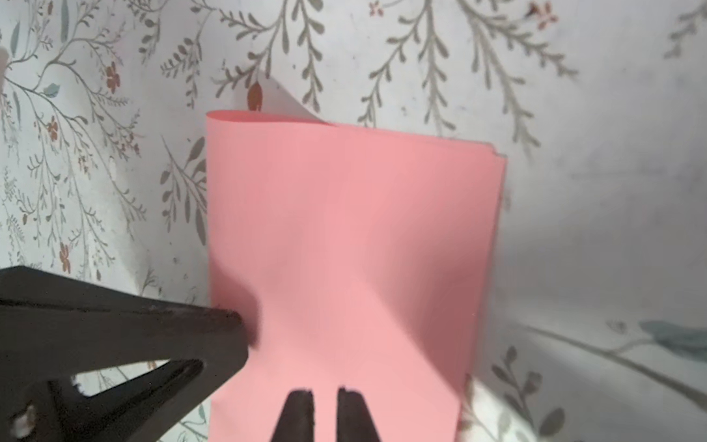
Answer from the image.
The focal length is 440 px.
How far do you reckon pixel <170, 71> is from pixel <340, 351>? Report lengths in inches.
The actual distance between pixel <170, 71> and pixel <340, 351> is close to 4.8 inches.
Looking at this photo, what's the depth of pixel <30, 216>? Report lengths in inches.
Looking through the camera, pixel <30, 216> is about 11.9 inches away.
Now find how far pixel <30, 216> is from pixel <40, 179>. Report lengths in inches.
As the crow flies, pixel <40, 179> to pixel <30, 216> is 1.4 inches.
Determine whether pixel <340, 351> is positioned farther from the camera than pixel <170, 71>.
No
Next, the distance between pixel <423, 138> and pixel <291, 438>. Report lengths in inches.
Going straight from pixel <423, 138> to pixel <291, 438> covers 2.6 inches.
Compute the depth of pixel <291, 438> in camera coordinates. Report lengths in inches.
In camera coordinates, pixel <291, 438> has a depth of 3.2 inches.
